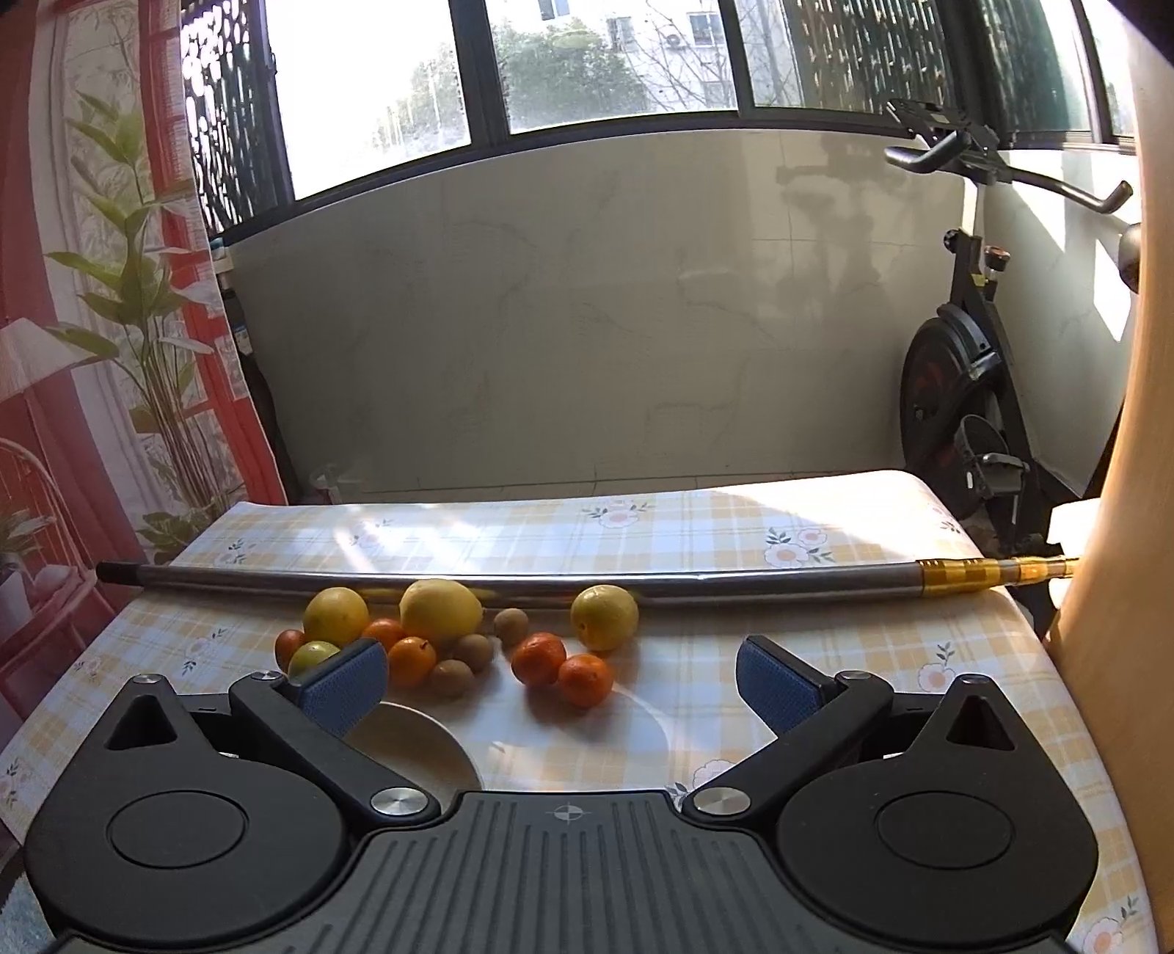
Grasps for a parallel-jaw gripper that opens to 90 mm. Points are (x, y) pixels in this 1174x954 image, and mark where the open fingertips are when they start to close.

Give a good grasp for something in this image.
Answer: [[544, 702], [627, 674]]

